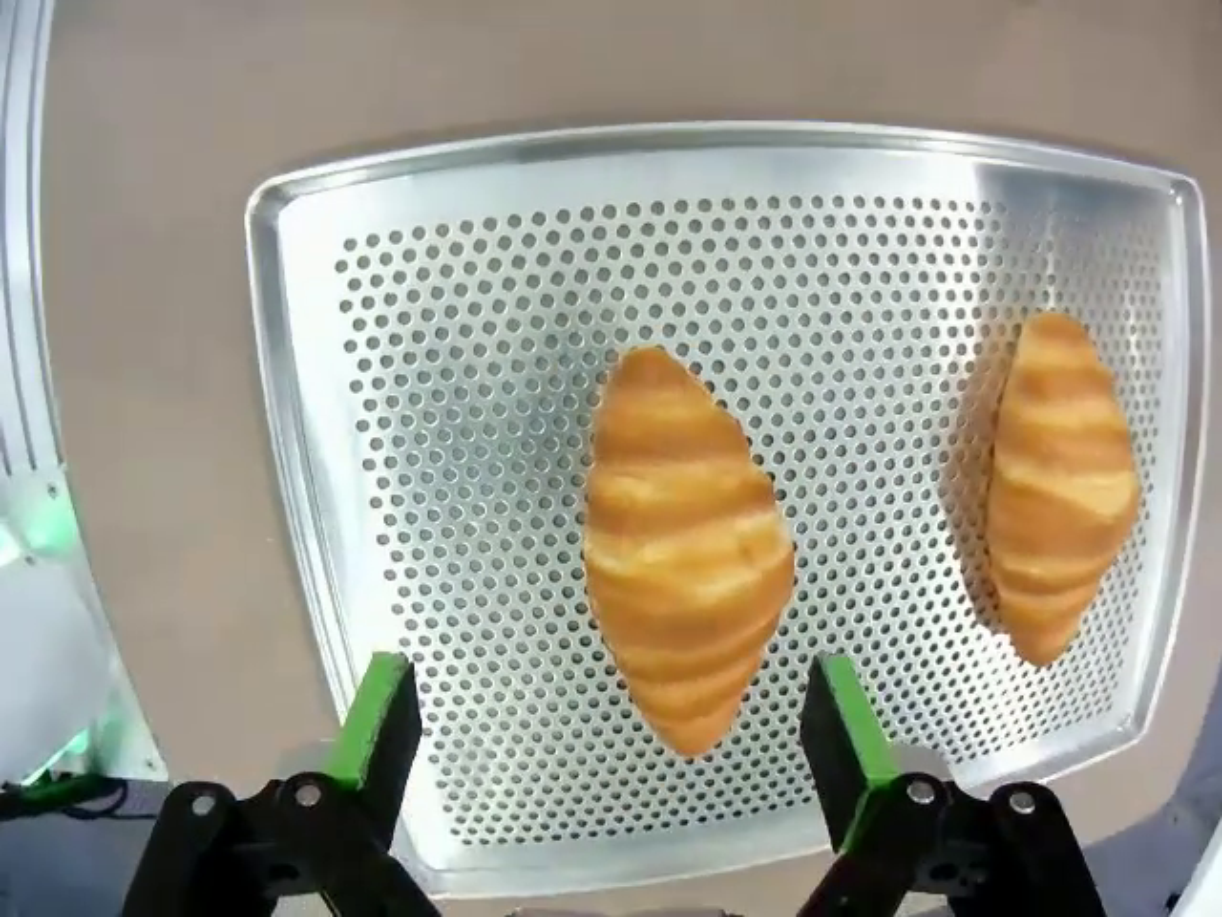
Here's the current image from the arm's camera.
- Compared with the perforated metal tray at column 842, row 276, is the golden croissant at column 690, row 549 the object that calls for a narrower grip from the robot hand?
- yes
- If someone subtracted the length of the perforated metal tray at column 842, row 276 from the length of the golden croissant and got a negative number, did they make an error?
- no
